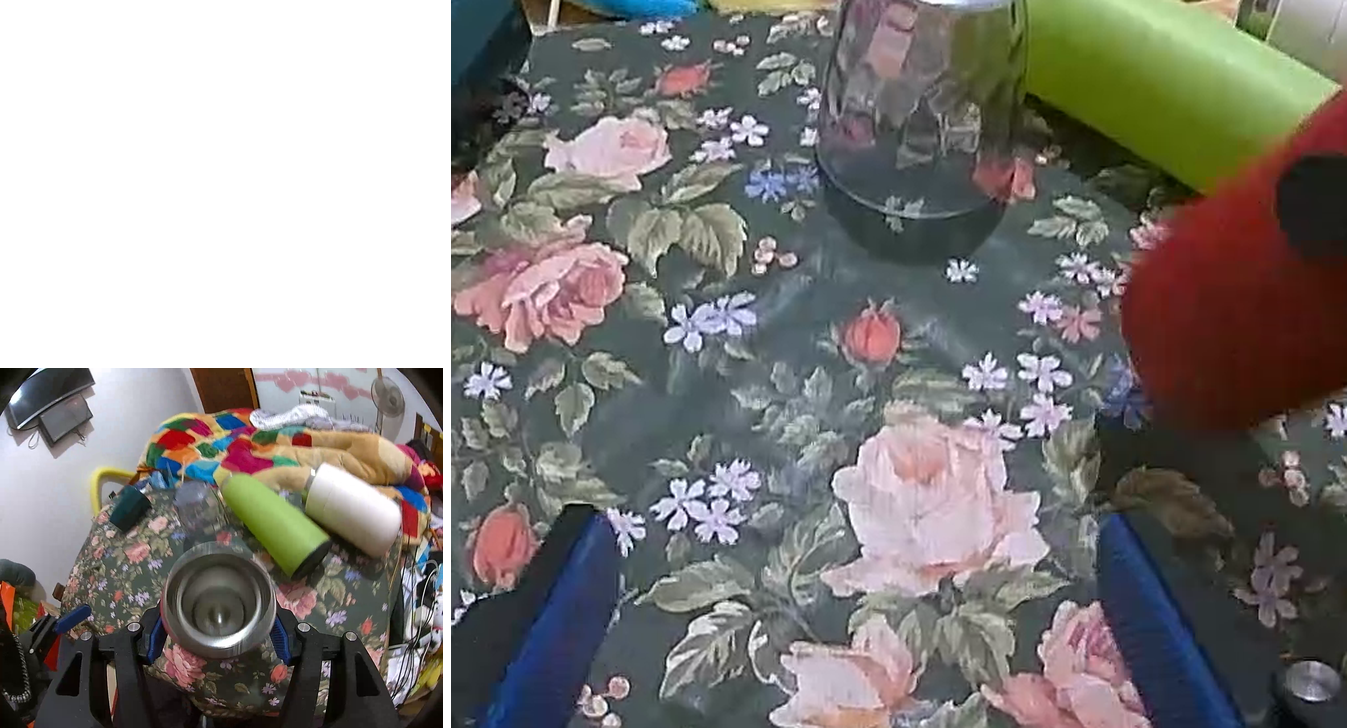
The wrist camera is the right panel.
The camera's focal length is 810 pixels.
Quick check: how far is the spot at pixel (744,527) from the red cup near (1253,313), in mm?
roughly 137 mm
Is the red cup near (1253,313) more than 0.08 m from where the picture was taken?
yes
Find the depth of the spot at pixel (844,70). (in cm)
roughly 25.1 cm
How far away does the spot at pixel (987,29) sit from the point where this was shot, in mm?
roughly 231 mm
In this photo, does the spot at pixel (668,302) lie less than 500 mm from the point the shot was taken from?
yes
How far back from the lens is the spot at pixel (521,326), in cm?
roughly 24.0 cm
